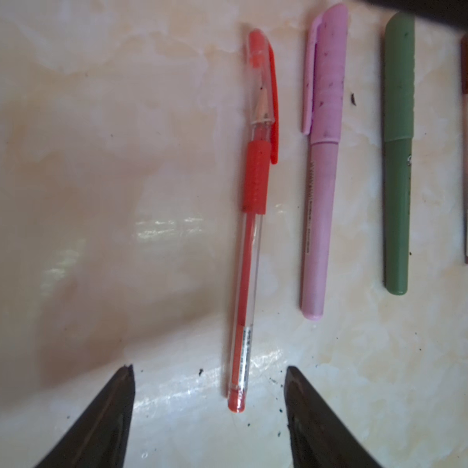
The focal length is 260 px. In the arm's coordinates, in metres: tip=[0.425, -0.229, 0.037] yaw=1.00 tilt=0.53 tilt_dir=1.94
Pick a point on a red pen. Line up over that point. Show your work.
Red pen: at (249, 226)
Going straight down, the gripper lands at: (188, 347)
Offset right in the picture: about 0.028 m
Offset up in the picture: about 0.051 m
Picture right, in the arm's axes = (cos(yaw), sin(yaw)) = (cos(1.00), sin(1.00)) = (0.540, 0.841)
Picture up, in the arm's axes = (-sin(yaw), cos(yaw)) = (-0.841, 0.540)
Move = offset right * picture right + offset up * picture up = 0.028 * (0.540, 0.841) + 0.051 * (-0.841, 0.540) = (-0.028, 0.051) m
Target = tip + move = (0.425, -0.229) + (-0.028, 0.051) = (0.397, -0.178) m
Length of the move = sqrt((-0.028)^2 + 0.051^2) = 0.058 m
Already lined up (within 0.02 m)? 0.058 >= 0.02, so no
